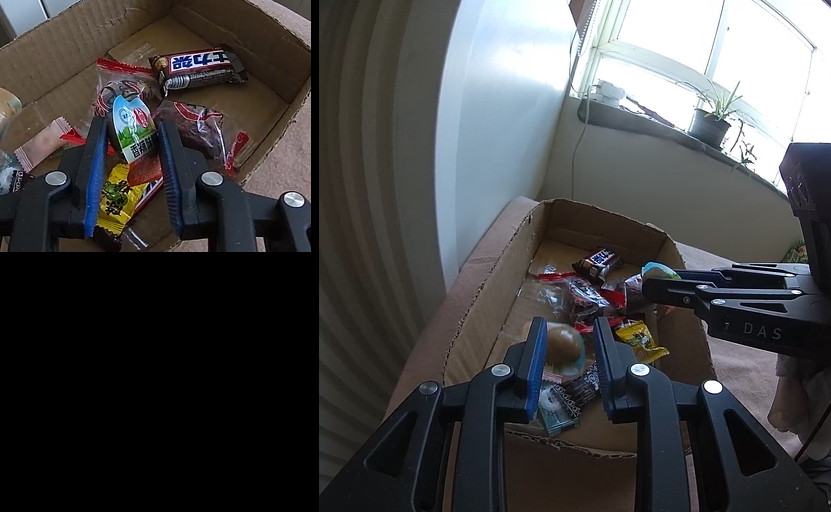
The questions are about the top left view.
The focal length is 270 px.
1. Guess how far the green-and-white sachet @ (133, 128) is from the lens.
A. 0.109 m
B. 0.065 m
A. 0.109 m
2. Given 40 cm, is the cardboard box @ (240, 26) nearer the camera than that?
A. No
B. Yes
B. Yes
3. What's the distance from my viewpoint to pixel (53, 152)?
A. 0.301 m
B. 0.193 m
B. 0.193 m
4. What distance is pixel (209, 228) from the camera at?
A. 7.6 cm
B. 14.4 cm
A. 7.6 cm
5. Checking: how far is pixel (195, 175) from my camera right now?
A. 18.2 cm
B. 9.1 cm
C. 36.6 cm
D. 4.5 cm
B. 9.1 cm
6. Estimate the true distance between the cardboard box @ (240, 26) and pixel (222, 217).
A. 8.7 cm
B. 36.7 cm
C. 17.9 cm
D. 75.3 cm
C. 17.9 cm
